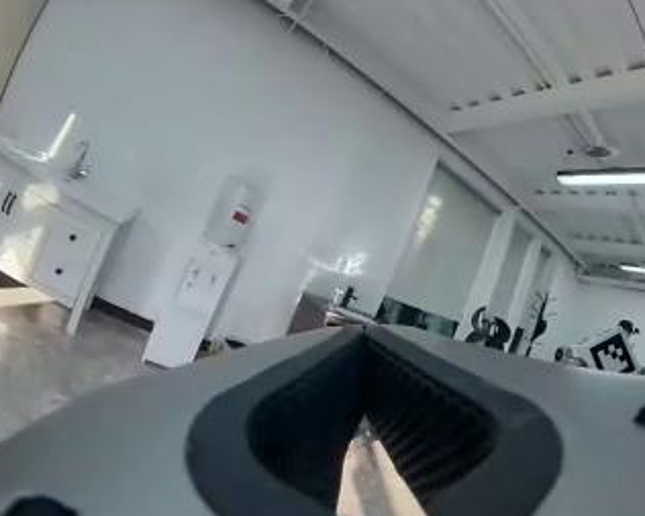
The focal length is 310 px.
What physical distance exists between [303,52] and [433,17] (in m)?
1.193

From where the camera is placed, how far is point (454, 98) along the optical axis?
2.534 metres

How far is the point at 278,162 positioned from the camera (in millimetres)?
2462

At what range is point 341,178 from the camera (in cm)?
272.6

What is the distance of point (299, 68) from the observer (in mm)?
2336

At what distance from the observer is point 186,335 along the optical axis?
6.623 ft

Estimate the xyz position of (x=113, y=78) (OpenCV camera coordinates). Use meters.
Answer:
(-1.598, -1.217, 1.813)

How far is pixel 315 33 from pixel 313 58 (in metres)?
0.236

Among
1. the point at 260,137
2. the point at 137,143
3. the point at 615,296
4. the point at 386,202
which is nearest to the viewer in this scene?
the point at 137,143

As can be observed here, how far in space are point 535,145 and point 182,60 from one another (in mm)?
3450

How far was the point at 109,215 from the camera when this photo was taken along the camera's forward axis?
162.9 centimetres

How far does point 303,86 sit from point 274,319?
6.711ft

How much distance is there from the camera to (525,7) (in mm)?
1214

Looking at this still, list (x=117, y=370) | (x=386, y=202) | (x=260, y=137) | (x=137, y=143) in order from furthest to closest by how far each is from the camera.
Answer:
1. (x=386, y=202)
2. (x=260, y=137)
3. (x=137, y=143)
4. (x=117, y=370)

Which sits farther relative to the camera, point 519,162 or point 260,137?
point 519,162

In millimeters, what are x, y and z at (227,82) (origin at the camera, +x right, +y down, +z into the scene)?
(-796, -1353, 2148)

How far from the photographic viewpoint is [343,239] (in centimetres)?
285.5

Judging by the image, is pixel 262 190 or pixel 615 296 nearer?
pixel 262 190

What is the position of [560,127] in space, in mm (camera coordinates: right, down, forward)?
(2174, -1097, 2130)

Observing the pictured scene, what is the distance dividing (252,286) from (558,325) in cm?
480.8

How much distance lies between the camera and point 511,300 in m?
4.315

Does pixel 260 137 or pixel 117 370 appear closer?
pixel 117 370

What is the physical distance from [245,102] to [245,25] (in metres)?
0.693
